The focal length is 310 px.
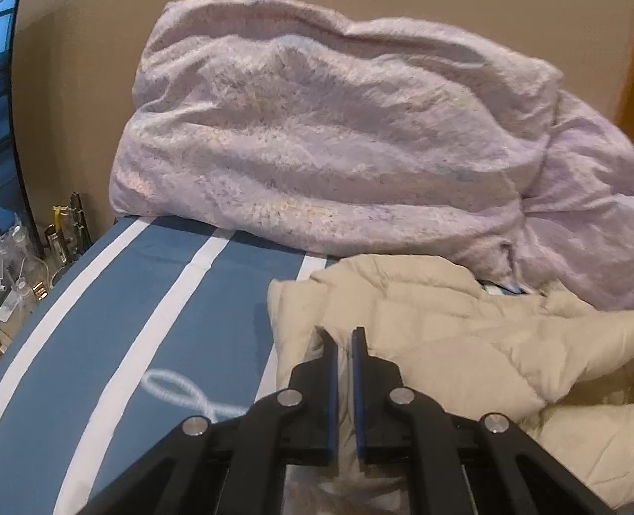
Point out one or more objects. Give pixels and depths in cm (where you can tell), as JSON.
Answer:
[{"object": "cluttered side table", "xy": [22, 276]}, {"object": "cream quilted puffer jacket", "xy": [496, 351]}, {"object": "blue bedspread", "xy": [122, 336], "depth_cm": 26.2}]

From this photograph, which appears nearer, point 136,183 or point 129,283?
point 129,283

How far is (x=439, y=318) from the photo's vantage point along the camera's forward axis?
0.28 metres

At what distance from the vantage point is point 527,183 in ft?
1.24

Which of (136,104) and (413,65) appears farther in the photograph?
(136,104)

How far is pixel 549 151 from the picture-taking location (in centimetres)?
35.4

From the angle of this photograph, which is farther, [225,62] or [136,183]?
[136,183]

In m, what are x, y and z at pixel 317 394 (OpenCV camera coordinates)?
(0.000, 0.038, 0.080)

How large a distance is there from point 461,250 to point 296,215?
0.738 ft

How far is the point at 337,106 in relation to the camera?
344 mm

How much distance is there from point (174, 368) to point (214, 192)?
226 mm

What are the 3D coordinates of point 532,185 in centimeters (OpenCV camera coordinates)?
(33.7, -11.7, 38.8)

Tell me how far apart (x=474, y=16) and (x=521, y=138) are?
0.21 meters

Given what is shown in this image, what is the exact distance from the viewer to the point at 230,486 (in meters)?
0.05

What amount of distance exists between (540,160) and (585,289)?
0.758 ft

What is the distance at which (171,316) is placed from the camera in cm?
29.4

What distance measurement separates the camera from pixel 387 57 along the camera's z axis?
1.040 ft

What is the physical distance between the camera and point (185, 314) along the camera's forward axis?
299 millimetres
